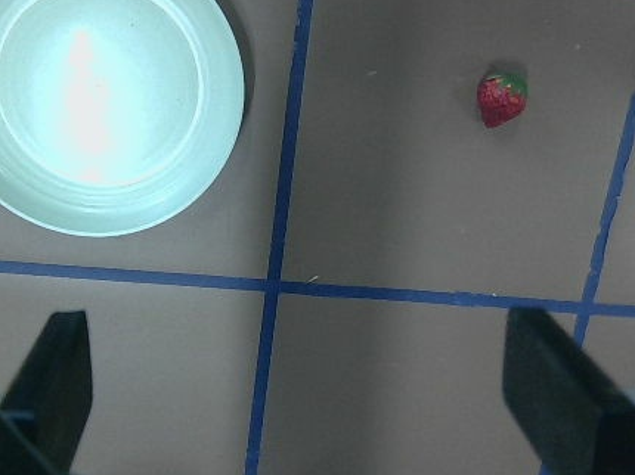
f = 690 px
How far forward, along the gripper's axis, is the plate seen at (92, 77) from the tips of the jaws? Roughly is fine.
Roughly 31 cm.

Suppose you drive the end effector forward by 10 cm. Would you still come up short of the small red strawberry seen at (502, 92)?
yes

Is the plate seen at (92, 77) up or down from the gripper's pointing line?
It's up in the gripper's frame.

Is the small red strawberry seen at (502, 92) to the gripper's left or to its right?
Right, no doubt.

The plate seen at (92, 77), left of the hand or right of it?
Hmm, left.

